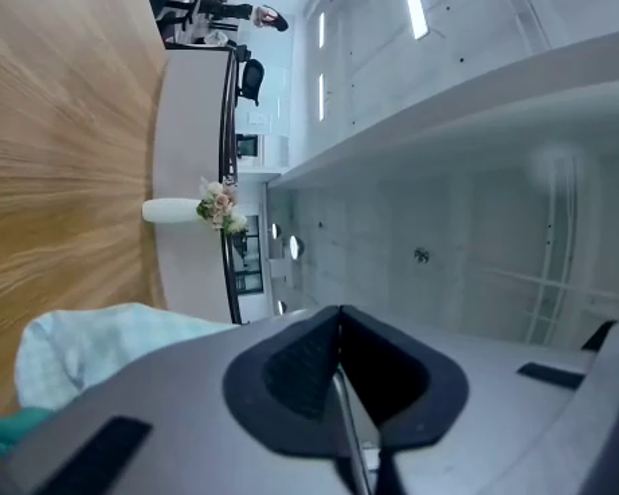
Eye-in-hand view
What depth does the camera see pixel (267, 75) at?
4.0 m.
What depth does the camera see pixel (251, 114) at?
4.2 m.
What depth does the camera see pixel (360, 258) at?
4.3 m.
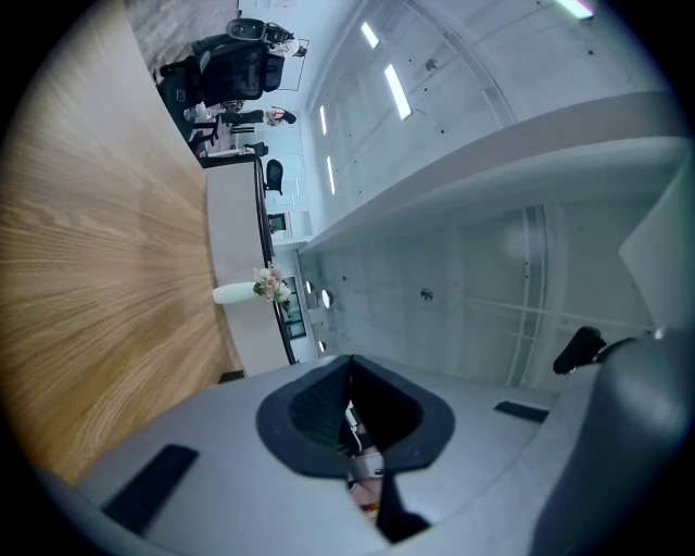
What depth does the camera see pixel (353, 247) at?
4.9 m.
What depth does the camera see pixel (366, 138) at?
3.4 m.
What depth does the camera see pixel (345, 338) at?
6.6 m.
